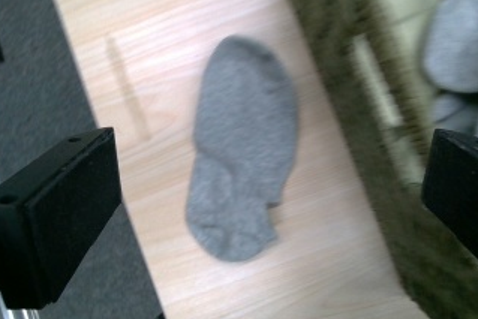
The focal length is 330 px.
The overall length of the grey sock at 246,107 works out to 16 centimetres.
The range from the camera to the grey sock at 246,107 is 24 centimetres.
A gripper closing on the grey sock at 246,107 needs an opening of about 7 centimetres.
